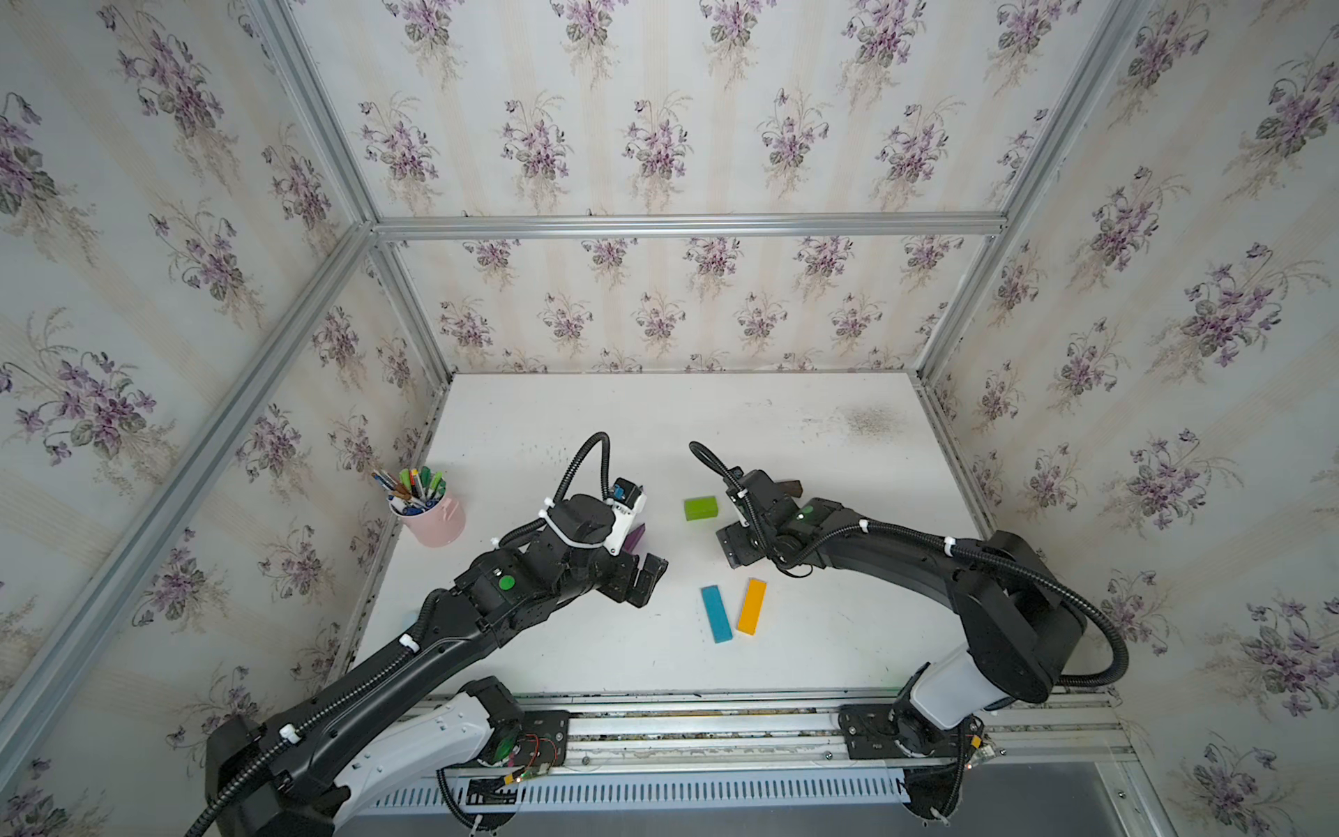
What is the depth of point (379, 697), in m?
0.427
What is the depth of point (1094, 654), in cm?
80.7
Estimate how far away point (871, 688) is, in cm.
80.1
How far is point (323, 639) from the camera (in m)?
0.835
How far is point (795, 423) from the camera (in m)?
1.138
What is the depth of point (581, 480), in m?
0.554
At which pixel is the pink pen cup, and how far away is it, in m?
(441, 524), 0.881 m
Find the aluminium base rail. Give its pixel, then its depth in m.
(743, 752), 0.737 m
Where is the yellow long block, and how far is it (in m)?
(751, 608), 0.875 m
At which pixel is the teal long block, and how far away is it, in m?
(712, 598), 0.873 m
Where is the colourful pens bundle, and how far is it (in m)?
(418, 491), 0.901 m
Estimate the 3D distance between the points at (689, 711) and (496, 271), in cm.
89.1
